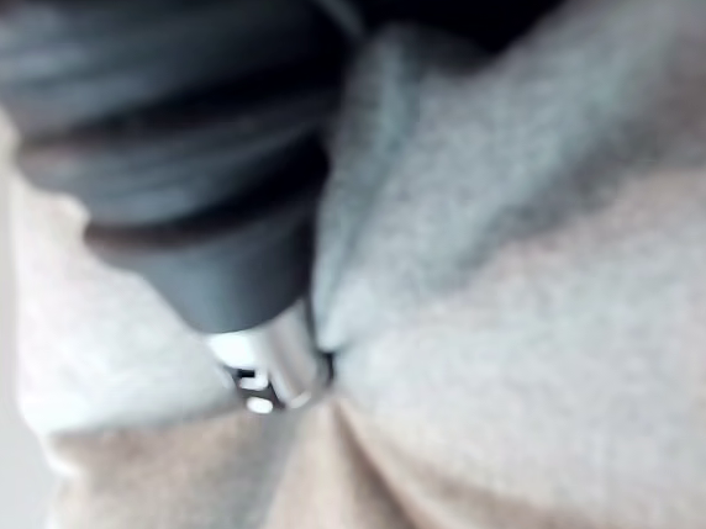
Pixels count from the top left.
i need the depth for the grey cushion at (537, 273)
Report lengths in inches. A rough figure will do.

3 in.

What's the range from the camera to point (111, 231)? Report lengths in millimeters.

61 mm.

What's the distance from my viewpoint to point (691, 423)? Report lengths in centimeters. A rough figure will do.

6 cm.

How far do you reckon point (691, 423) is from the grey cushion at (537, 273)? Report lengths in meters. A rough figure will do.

0.03 m.

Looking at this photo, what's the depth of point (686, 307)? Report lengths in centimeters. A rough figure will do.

6 cm.

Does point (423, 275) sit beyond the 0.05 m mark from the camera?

Yes.

